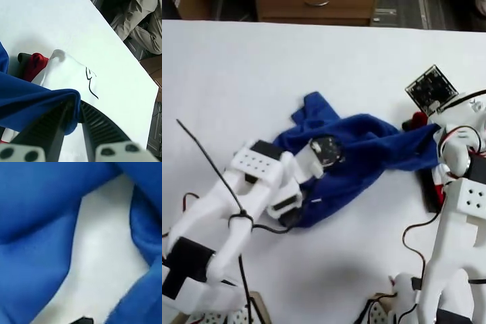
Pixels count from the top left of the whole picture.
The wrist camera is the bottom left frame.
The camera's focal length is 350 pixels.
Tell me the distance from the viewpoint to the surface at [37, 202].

11.1 cm.

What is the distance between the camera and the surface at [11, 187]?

11.0 cm.

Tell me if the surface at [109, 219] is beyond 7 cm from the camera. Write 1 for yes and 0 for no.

1

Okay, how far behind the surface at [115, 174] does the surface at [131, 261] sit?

2.0 cm.

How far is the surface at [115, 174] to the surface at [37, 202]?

2.6 cm.

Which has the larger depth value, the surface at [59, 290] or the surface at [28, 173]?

The surface at [59, 290].

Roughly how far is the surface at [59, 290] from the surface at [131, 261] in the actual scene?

3.1 cm.

